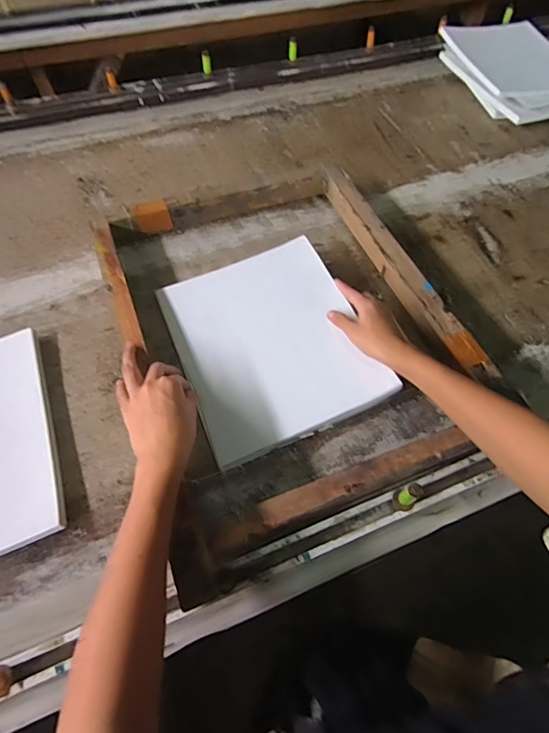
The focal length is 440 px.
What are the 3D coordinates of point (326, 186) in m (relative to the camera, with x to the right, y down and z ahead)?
(0.086, -0.295, 0.716)

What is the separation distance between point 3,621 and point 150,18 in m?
1.272

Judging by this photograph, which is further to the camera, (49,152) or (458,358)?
(49,152)

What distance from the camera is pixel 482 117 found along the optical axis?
89.9cm

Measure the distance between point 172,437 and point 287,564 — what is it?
6.29 inches

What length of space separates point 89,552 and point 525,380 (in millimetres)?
561

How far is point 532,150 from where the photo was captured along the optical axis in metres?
0.845

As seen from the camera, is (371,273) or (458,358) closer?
(458,358)

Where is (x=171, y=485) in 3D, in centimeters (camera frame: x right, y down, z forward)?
(-9.1, 10.5, 39.6)

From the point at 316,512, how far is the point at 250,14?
48.55 inches

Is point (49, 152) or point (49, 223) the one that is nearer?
point (49, 223)

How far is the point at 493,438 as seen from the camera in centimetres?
41.4

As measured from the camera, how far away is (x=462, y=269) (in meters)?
0.665

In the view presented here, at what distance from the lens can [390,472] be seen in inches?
17.71

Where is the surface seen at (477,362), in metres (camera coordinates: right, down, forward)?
(0.241, -0.005, 0.524)

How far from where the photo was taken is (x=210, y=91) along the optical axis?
90.1cm

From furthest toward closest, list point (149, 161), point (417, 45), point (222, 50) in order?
point (417, 45)
point (222, 50)
point (149, 161)

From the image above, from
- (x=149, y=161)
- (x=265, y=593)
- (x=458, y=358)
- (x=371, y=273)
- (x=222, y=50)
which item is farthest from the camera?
(x=222, y=50)

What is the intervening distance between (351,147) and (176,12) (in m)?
0.653

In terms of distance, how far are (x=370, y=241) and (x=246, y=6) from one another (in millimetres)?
880

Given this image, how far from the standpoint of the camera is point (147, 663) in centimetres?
30.9

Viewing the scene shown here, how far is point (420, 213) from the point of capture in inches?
28.94

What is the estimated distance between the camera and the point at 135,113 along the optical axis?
2.846 feet
